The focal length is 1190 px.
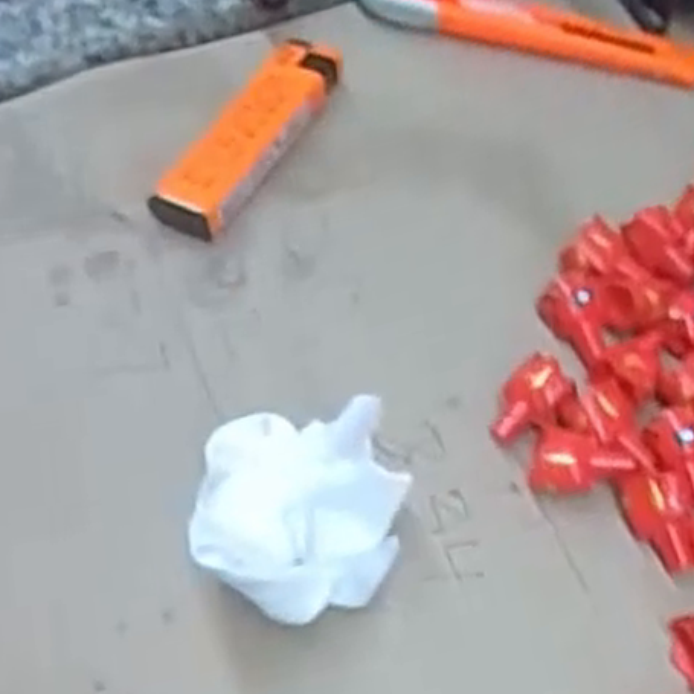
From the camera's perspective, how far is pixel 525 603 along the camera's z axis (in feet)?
1.001

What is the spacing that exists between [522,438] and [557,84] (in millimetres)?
136

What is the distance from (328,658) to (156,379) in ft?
0.312

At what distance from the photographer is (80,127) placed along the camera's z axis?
38.5 centimetres

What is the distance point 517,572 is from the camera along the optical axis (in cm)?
31.0

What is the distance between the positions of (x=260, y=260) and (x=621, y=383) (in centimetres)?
11.0

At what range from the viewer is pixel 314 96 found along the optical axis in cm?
39.0

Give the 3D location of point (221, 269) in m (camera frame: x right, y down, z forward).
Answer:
(-0.038, -0.023, 0.357)

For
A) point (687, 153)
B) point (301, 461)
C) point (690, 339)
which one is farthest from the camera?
point (687, 153)

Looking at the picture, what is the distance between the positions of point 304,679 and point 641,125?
20.7cm

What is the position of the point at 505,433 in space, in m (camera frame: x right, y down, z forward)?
(0.042, 0.023, 0.325)

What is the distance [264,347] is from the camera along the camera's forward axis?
0.348m

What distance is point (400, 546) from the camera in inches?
12.21

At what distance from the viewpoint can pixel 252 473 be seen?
29.0 centimetres

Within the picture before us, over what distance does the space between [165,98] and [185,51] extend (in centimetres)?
2.5

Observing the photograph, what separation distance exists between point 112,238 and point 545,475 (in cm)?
14.8

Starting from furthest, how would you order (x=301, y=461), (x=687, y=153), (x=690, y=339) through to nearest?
(x=687, y=153) > (x=690, y=339) > (x=301, y=461)

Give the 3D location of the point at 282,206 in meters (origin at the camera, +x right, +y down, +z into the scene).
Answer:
(-0.020, -0.043, 0.369)

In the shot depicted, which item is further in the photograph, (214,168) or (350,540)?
(214,168)

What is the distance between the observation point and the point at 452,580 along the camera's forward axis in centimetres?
30.9

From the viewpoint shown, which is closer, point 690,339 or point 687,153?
point 690,339

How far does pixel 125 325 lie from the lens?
0.346 metres

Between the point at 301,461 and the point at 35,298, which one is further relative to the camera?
the point at 35,298
